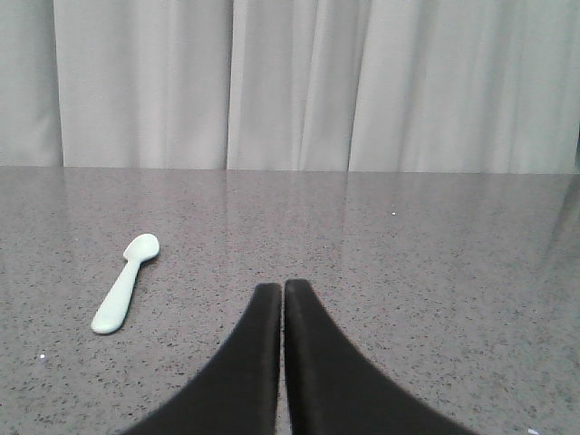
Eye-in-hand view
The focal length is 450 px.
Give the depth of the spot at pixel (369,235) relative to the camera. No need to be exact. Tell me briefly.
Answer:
About 54 centimeters.
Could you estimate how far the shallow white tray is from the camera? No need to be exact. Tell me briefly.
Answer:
There isn't a shallow white tray in this view.
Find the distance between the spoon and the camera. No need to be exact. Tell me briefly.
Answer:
About 39 centimeters from the camera.
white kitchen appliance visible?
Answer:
Nope
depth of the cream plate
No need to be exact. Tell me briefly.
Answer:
I can't spot any cream plate.
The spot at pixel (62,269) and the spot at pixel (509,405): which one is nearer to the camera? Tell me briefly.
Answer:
Closer: the spot at pixel (509,405)
